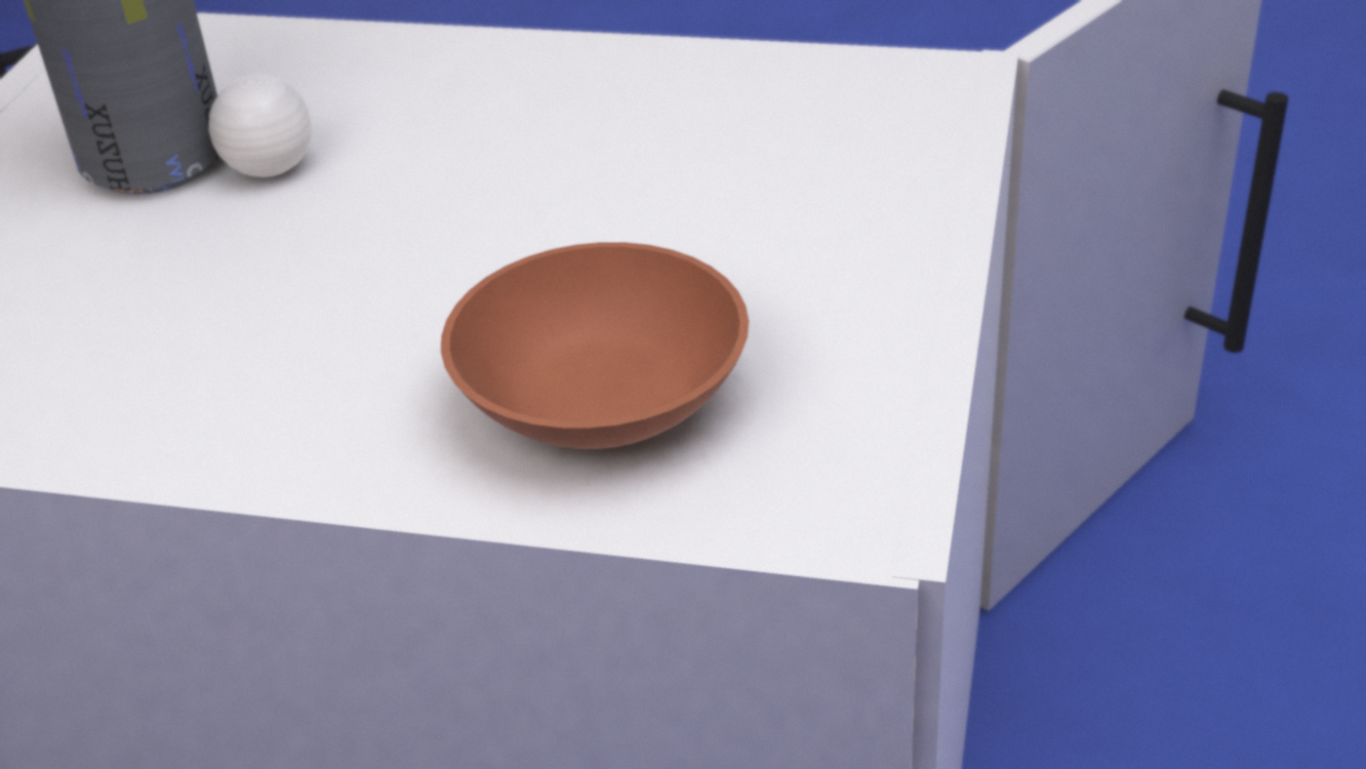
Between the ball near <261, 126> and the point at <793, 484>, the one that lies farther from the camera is the ball near <261, 126>.
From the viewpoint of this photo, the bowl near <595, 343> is 59 centimeters away.
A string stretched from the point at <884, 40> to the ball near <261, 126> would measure 88 centimeters.
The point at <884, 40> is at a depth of 146 centimeters.
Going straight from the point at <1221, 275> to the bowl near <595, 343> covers 71 centimeters.
